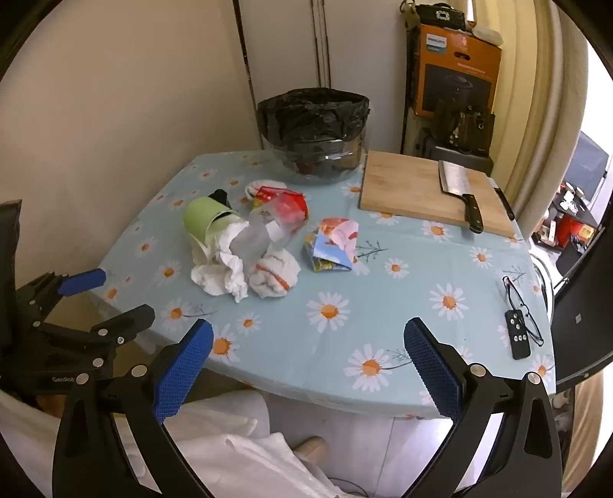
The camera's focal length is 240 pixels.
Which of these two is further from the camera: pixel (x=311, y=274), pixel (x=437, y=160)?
Probably pixel (x=437, y=160).

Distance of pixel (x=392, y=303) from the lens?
Close to 31.5 centimetres.

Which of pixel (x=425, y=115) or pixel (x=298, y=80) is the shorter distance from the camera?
Pixel (x=425, y=115) is closest.

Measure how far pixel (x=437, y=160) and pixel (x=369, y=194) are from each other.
approx 72.2 centimetres

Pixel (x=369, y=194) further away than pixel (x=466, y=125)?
no

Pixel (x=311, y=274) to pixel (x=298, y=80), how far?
approx 139.4 centimetres

